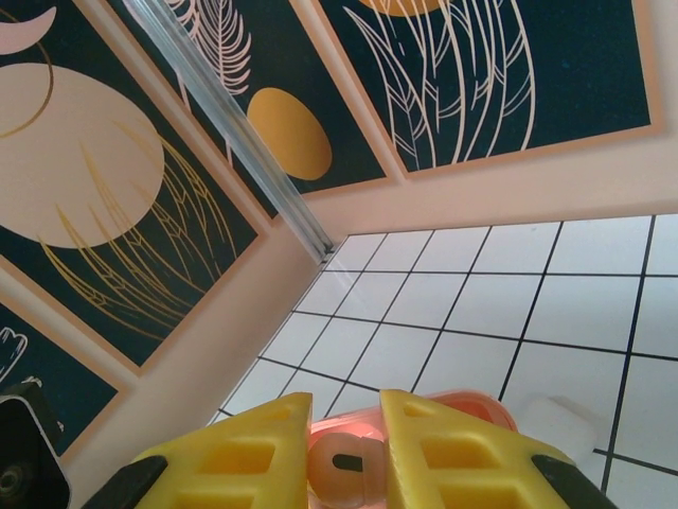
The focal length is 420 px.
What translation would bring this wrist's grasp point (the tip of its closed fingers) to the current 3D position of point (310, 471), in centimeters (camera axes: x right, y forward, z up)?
(-0.8, -0.5, -1.0)

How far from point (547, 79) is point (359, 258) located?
0.41 meters

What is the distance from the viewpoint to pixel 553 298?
47.5 cm

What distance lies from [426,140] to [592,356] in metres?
0.35

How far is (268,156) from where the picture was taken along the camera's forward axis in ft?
2.58

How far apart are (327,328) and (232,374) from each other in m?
0.19

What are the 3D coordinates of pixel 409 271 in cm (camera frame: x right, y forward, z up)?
(11.0, 65.4, -2.0)

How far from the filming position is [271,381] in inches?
24.87

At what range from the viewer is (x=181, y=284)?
0.69m

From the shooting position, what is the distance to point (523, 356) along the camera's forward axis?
0.44 meters

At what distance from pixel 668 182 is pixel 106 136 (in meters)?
0.74

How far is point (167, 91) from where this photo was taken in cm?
68.3

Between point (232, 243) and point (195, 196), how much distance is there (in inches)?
4.16

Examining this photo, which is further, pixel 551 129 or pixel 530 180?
pixel 530 180

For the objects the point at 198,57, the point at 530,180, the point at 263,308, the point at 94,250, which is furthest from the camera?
the point at 263,308

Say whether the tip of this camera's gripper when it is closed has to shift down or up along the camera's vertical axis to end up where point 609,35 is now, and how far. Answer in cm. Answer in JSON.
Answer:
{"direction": "up", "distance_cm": 24.9}

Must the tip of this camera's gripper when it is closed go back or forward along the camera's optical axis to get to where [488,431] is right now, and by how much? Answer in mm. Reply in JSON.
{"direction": "back", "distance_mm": 23}

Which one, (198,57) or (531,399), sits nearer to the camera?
(531,399)

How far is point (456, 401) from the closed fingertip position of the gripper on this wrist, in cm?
2.7

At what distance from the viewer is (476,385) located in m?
0.45

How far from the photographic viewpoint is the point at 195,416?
2.222 ft

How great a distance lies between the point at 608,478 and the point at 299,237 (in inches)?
25.80

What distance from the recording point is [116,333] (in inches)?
24.43

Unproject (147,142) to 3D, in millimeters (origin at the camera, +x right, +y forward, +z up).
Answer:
(-303, 660, 184)

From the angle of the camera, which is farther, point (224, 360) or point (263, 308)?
point (263, 308)

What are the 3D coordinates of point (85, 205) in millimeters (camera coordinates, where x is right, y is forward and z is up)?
(-366, 599, 77)

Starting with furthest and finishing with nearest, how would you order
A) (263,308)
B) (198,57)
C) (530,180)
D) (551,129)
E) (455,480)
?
(263,308) > (198,57) > (530,180) > (551,129) > (455,480)
